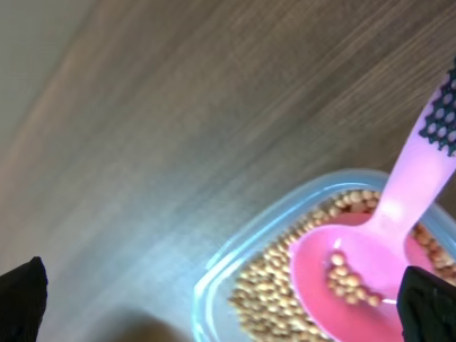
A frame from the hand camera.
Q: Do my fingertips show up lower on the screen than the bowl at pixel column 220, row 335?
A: no
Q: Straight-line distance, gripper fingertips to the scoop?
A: around 15.5 cm
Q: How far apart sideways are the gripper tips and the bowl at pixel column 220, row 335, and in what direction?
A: 0.2 cm to the left
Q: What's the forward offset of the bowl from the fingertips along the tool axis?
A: around 9.0 cm
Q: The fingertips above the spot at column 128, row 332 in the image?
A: yes
